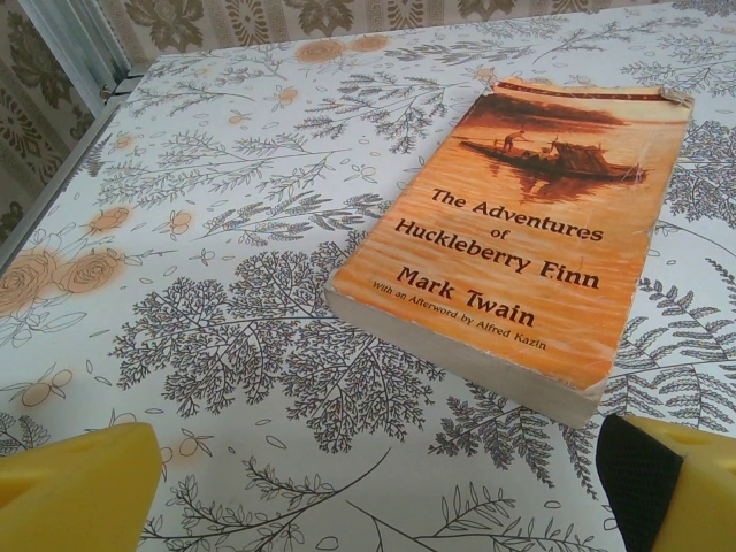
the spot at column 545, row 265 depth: 0.17m
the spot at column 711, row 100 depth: 0.26m
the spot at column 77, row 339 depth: 0.20m
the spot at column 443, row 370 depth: 0.17m
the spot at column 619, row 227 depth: 0.17m
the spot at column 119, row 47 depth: 0.41m
